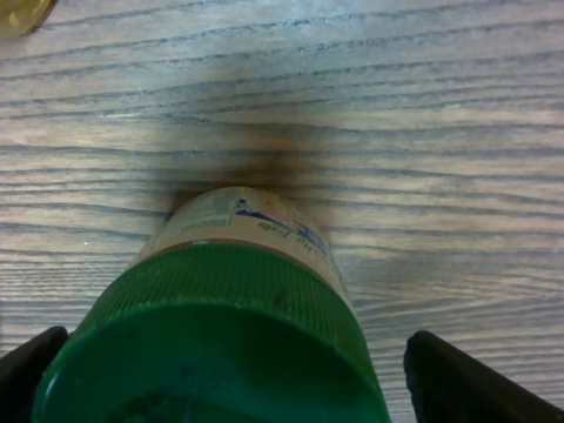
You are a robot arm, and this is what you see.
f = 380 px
The vertical direction in the picture that takes the green-lidded jar seen at [219, 340] to the tan printed label seen at [244, 215] is up.
toward the green-lidded jar seen at [219, 340], the camera-relative depth direction for the tan printed label seen at [244, 215]: closer
